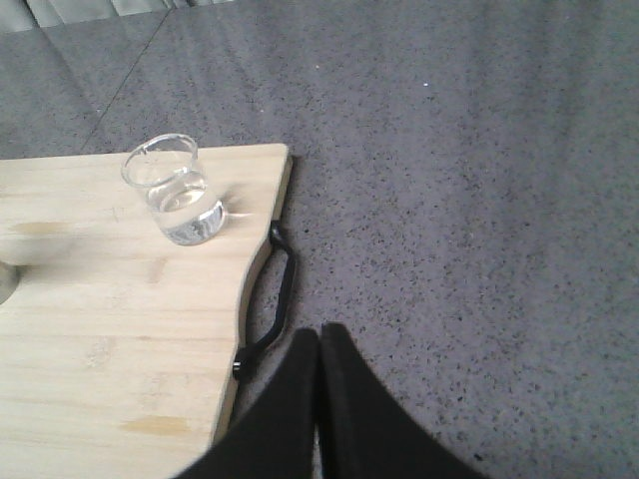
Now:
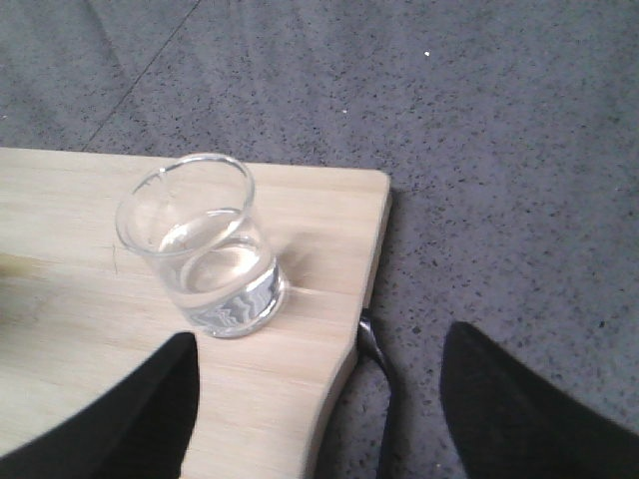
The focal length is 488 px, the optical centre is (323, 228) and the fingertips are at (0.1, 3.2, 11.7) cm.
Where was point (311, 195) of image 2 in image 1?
[239, 162]
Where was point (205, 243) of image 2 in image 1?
[174, 185]
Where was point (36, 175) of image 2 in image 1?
[48, 173]
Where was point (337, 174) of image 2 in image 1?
[255, 148]
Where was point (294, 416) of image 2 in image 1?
[232, 275]
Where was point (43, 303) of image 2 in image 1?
[72, 245]
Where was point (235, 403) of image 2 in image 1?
[198, 274]
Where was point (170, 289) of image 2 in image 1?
[155, 212]
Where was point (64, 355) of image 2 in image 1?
[92, 269]
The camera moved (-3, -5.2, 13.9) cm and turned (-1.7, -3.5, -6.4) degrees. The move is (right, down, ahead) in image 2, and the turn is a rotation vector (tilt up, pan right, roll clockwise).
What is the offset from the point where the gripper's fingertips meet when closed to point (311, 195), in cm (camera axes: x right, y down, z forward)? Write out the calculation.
Match in image 1: (239, 162)
Lens distortion: small
With the camera's turn undone = (239, 162) rotated by (1.7, 3.5, 6.4) degrees = (278, 141)
Shift in y = 141 - 195 = -54 px
Pixels from centre = 141 - 228 = -87 px
Depth = (focal length * move down - pixels from centre * move ahead) / shift = (488 * (-5.2) - (-87) * 13.9) / (-54) = (-2537.6 - (-1209.3)) / (-54) = -1328.3 / (-54) = 24.6 cm
Right of the camera = (x - centre x) * depth / focal length = (311 - 323) * 24.6 / 488 = -0.6 cm
Down from the camera = (y - centre y) * depth / focal length = (195 - 228) * 24.6 / 488 = -1.7 cm
Offset = (right, down, depth) - fingertips = (-0.6, -1.7, 24.6) - (0.1, 3.2, 11.7) = (-0.7, -4.9, 12.9) cm
Would the fingertips close on that exact spot? no
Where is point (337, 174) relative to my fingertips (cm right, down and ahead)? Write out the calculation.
Match in image 1: (255, 148)
Lens distortion: small
With the camera's turn undone = (255, 148) rotated by (1.7, 3.5, 6.4) degrees = (295, 128)
Shift in y = 128 - 174 = -46 px
Pixels from centre = 128 - 228 = -100 px
Depth = (focal length * move down - pixels from centre * move ahead) / shift = (488 * (-5.2) - (-100) * 13.9) / (-46) = (-2537.6 - (-1390)) / (-46) = -1147.6 / (-46) = 24.9 cm
Right of the camera = (x - centre x) * depth / focal length = (337 - 323) * 24.9 / 488 = 0.7 cm
Down from the camera = (y - centre y) * depth / focal length = (174 - 228) * 24.9 / 488 = -2.8 cm
Offset = (right, down, depth) - fingertips = (0.7, -2.8, 24.9) - (0.1, 3.2, 11.7) = (0.6, -6.0, 13.2) cm
Would the fingertips close on that exact spot? no
